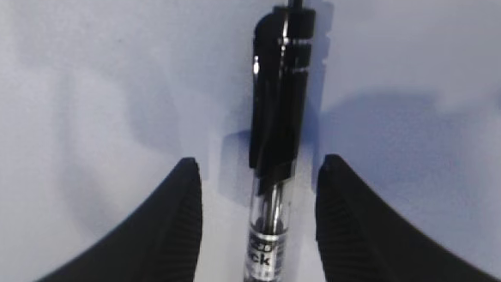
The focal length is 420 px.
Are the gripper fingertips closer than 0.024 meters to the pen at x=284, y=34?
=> no
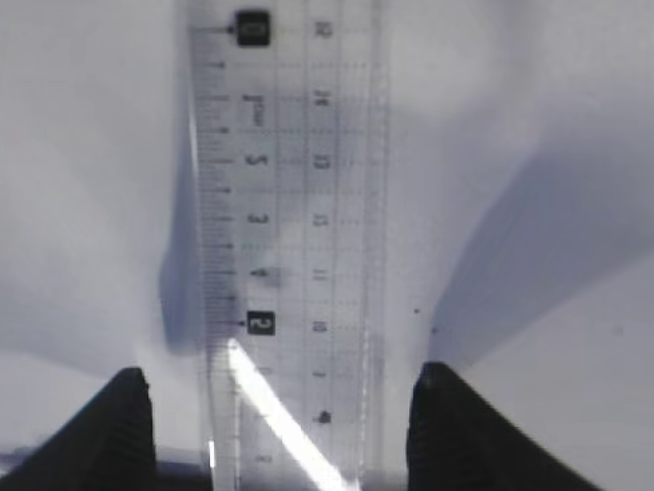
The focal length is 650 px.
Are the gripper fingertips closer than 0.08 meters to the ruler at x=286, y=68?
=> yes
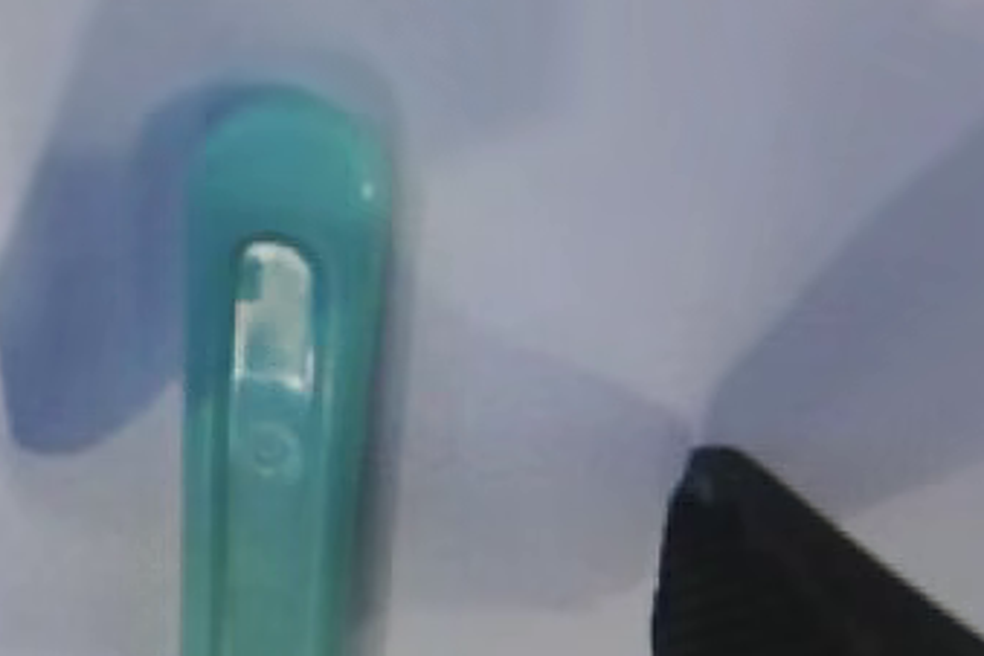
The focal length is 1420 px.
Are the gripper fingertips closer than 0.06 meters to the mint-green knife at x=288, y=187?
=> yes
